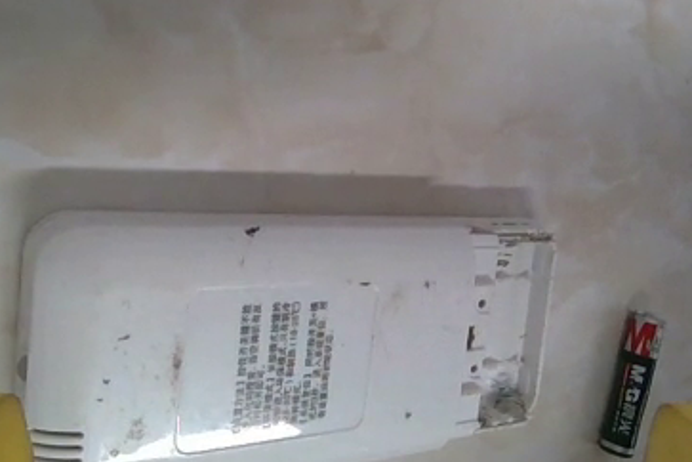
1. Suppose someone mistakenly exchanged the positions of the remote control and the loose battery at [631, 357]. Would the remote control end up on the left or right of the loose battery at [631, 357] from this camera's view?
right
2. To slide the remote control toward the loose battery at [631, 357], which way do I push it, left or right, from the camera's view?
right
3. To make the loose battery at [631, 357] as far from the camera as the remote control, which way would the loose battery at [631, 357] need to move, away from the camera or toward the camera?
toward the camera
